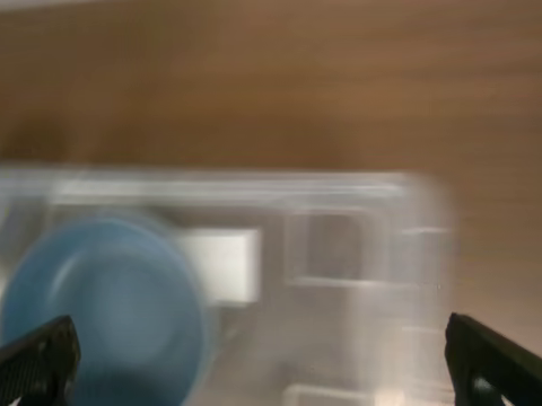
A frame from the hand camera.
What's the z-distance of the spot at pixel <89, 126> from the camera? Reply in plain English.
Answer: The spot at pixel <89, 126> has a depth from the camera of 16.2 inches.
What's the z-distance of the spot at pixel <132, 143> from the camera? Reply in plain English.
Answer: The spot at pixel <132, 143> has a depth from the camera of 15.7 inches.
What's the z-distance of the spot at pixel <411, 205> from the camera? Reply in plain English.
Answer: The spot at pixel <411, 205> has a depth from the camera of 13.8 inches.
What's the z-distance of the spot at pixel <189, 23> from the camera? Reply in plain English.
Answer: The spot at pixel <189, 23> has a depth from the camera of 15.6 inches.
